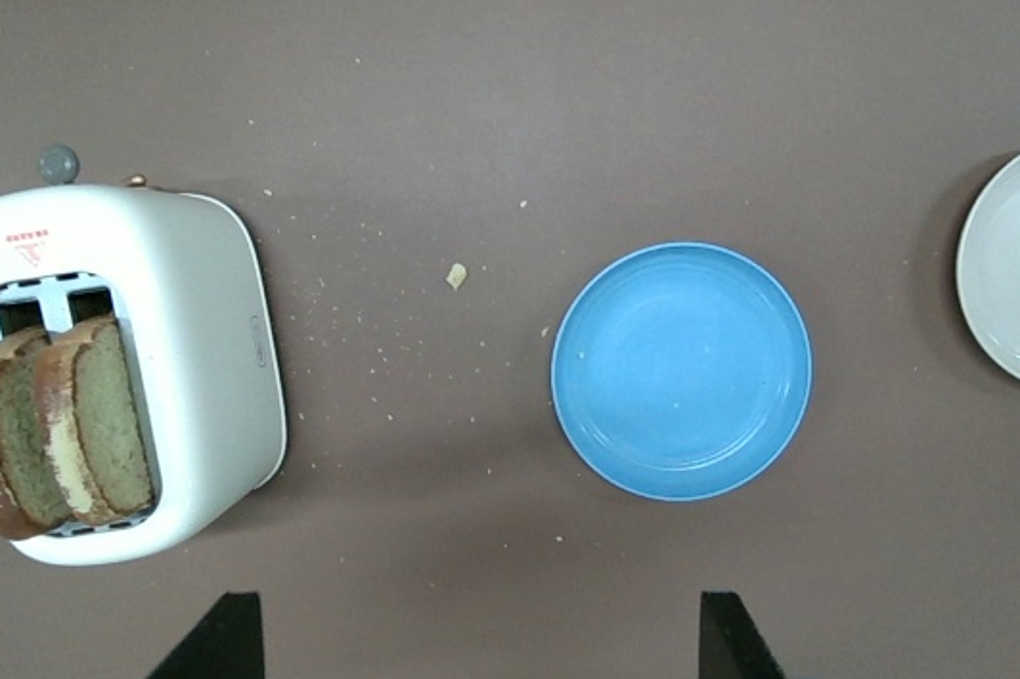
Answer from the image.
Q1. To hold on to the toaster with a single half-width crop, which side should I cut away, left or right?
A1. right

Q2. Would turning the camera right reduce the error in centring the toaster?
A2. no

Q3. Hooking the blue plate at (684,362) and towing it rightward across the picture would take it which way, toward the centre or away from the centre?
A3. away from the centre

